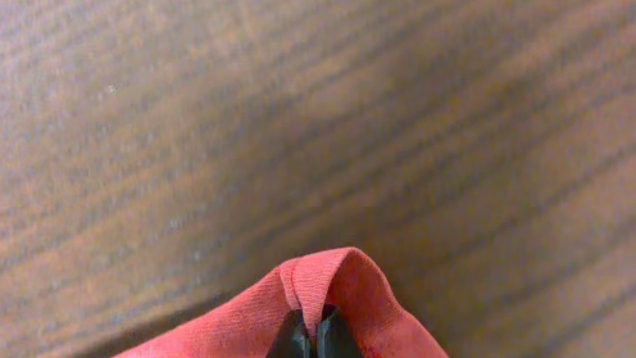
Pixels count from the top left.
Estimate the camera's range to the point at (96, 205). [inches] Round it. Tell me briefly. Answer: The point at (96, 205) lies at roughly 4 in from the camera.
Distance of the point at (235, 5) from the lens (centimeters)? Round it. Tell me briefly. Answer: The point at (235, 5) sits 11 cm from the camera.
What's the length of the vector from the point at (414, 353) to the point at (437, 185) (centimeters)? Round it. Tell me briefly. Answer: The distance from the point at (414, 353) to the point at (437, 185) is 4 cm.
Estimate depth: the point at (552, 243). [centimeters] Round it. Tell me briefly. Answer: The distance from the camera to the point at (552, 243) is 9 cm.
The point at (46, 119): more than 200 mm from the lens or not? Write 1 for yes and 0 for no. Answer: 0
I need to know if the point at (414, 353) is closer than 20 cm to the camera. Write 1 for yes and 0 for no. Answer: 1
